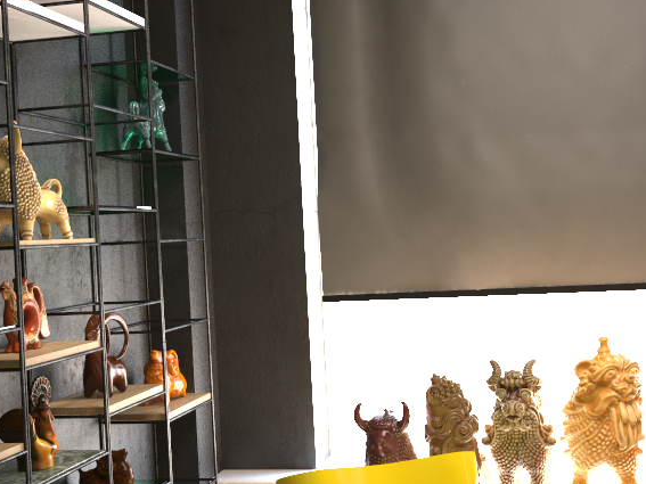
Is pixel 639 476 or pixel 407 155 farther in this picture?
pixel 407 155

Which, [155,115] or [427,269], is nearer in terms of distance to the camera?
[155,115]

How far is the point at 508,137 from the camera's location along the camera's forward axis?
426 centimetres

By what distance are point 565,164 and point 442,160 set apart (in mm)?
517

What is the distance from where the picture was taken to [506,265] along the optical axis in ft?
14.0

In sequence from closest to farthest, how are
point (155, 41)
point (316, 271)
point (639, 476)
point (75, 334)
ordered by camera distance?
point (75, 334) → point (639, 476) → point (155, 41) → point (316, 271)

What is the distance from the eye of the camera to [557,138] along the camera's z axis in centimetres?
422

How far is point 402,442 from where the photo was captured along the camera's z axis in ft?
12.3

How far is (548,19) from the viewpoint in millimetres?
4219

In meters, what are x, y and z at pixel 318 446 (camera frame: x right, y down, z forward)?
(-0.02, 0.92, 4.53)

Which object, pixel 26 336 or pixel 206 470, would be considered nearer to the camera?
pixel 26 336

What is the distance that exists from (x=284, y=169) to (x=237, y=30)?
0.66 metres

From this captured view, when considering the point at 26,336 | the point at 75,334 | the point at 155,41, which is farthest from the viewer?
the point at 155,41

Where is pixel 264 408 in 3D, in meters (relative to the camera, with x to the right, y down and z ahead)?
(-0.26, 0.74, 4.53)

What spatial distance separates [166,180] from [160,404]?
0.95 metres

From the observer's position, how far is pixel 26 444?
9.13 feet

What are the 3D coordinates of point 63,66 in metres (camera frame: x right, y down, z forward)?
(-0.94, -0.64, 3.67)

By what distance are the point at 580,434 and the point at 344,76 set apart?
1844 millimetres

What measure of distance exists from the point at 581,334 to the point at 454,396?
106 centimetres

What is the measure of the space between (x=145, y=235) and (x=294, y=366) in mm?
878

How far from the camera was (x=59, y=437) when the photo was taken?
3515 mm

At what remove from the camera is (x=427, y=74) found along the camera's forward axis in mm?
4312

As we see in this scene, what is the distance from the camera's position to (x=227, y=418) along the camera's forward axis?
4571 mm
